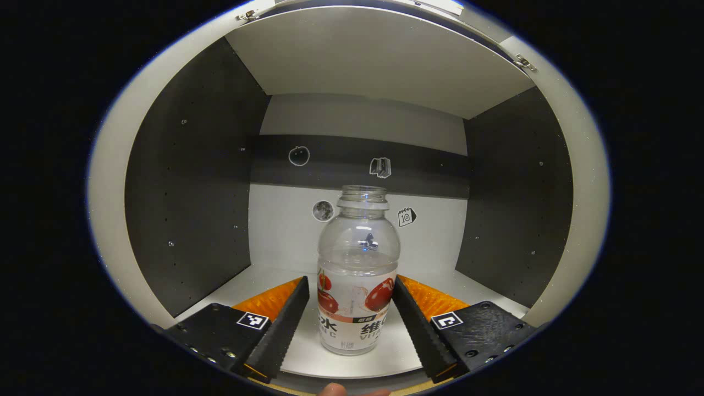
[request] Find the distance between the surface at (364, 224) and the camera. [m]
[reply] 0.116 m
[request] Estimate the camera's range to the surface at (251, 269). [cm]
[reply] 29.4 cm
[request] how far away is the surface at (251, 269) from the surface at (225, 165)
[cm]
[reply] 23.7 cm
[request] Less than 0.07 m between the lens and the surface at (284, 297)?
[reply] no
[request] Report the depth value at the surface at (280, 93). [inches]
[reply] 11.3 in
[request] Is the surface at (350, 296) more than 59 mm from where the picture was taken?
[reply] yes
